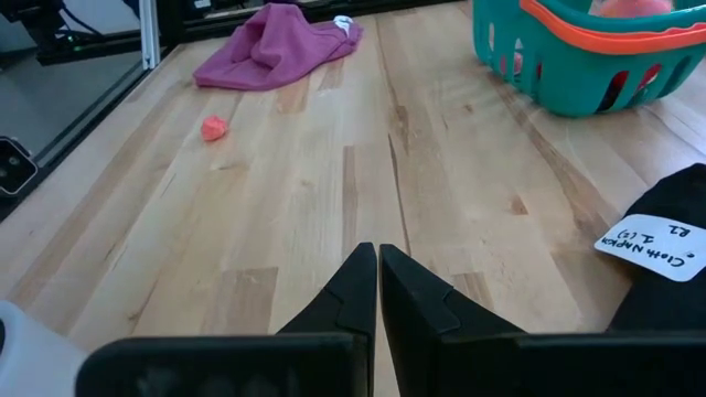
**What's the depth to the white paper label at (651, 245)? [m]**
0.193 m

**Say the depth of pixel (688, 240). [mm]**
185 mm

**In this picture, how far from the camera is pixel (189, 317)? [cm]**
22.5 cm

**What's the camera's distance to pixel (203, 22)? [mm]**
695 mm

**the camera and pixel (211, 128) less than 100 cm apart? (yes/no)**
yes

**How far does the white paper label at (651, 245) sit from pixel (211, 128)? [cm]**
37.8 cm

